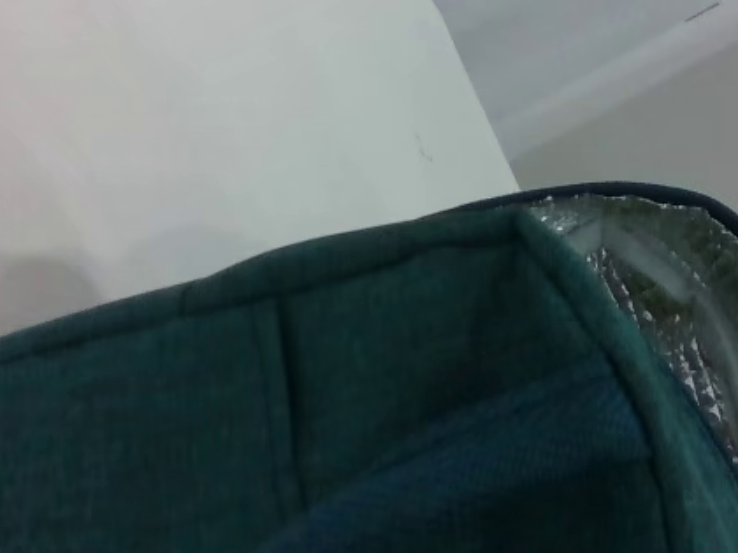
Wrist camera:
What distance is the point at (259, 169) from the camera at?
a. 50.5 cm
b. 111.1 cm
a.
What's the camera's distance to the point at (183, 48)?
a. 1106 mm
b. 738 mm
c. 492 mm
c.
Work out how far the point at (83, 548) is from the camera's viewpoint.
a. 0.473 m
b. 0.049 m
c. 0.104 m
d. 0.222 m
d.
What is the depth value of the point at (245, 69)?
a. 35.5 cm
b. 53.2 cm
b.
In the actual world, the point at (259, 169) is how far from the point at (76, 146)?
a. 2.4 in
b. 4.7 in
b.
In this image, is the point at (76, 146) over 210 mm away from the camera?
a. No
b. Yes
b.
